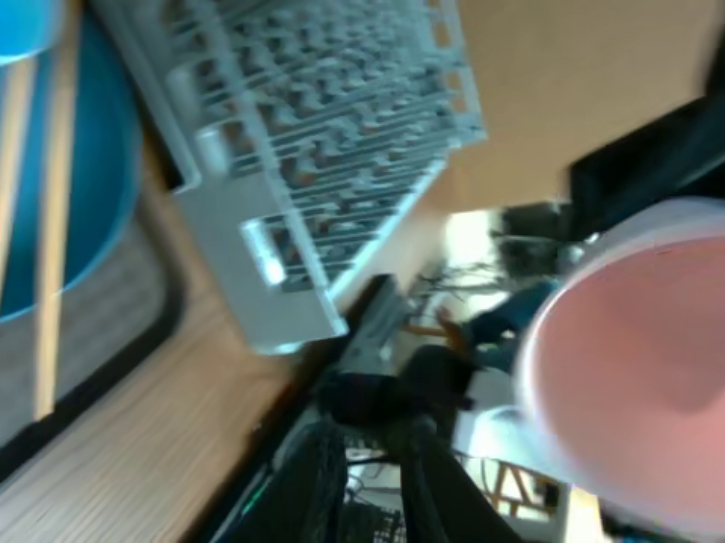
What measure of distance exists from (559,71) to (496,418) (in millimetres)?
584

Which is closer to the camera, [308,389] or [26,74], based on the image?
[26,74]

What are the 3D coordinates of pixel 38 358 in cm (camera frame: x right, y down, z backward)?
(-15.6, 4.2, -23.5)

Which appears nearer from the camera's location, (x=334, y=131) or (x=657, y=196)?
(x=657, y=196)

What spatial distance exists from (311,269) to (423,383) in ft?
0.452

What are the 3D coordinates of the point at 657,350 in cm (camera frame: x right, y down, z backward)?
(8.3, 2.2, -13.6)

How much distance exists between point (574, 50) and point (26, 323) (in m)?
0.758

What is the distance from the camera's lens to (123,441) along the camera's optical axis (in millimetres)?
328

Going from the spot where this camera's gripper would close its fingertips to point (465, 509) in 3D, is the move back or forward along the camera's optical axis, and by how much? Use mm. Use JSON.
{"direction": "back", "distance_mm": 33}

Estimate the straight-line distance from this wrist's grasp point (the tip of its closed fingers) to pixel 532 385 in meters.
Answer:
0.057

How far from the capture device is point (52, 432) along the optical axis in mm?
284

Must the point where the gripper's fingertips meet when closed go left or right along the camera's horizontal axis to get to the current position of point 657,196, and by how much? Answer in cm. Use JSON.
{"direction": "right", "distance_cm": 8.9}

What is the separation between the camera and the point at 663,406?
0.138 metres

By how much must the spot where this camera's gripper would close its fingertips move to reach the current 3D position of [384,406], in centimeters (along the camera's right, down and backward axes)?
(1.9, 8.2, -32.6)

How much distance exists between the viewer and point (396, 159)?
2.133 feet

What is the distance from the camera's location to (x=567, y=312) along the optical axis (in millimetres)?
125

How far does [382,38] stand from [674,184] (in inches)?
22.81

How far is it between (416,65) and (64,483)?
62.3 cm

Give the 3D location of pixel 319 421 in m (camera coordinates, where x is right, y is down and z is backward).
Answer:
(-0.041, 0.144, -0.471)

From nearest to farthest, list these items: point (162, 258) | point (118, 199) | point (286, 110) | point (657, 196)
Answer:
point (657, 196) → point (118, 199) → point (162, 258) → point (286, 110)

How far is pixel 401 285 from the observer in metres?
0.683

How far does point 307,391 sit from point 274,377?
3.8 cm

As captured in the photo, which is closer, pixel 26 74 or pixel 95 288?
pixel 26 74

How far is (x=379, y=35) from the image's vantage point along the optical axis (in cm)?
64.4

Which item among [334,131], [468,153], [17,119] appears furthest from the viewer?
[468,153]

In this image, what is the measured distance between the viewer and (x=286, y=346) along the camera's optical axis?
422 mm

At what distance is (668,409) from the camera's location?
137 mm
